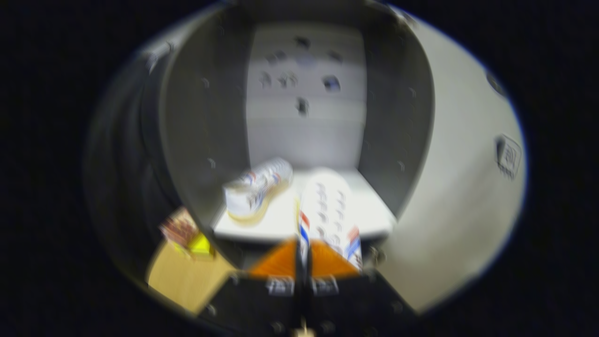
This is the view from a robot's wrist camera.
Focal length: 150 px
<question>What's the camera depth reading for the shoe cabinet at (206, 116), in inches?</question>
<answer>7.6 inches</answer>
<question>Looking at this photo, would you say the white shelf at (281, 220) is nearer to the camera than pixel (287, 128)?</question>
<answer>yes</answer>
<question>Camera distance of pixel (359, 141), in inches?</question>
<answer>16.8 inches</answer>
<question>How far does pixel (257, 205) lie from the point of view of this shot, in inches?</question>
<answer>9.7 inches</answer>
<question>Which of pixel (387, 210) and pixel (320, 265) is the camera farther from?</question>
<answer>pixel (387, 210)</answer>
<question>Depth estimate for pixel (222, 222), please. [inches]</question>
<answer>9.1 inches</answer>
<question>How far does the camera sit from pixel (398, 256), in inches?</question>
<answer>7.7 inches</answer>
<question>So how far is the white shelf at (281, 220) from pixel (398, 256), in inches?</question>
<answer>9.0 inches</answer>
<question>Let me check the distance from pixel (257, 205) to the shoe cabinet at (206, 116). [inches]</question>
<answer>7.5 inches</answer>
